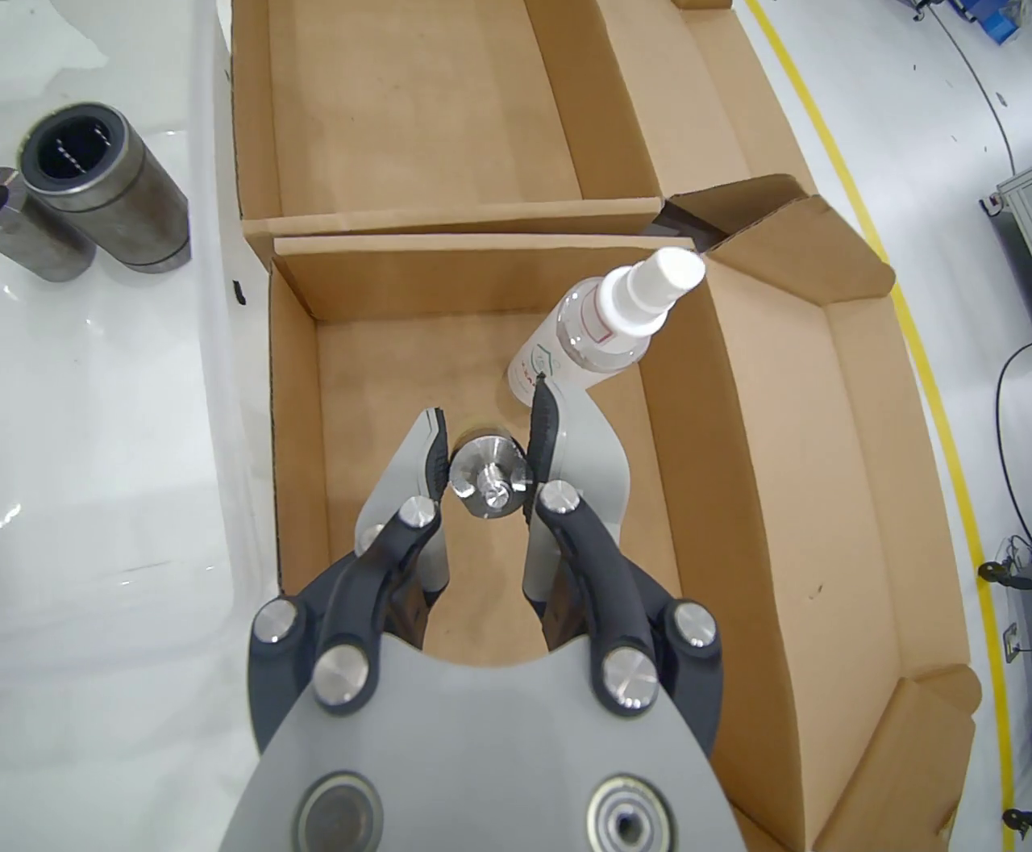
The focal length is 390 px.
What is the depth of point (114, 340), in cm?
20.3
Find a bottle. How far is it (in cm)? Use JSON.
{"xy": [597, 332], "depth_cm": 13.9}
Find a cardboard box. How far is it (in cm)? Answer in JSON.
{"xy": [768, 421], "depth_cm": 20.5}
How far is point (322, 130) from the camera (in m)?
0.245
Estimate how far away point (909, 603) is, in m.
0.272
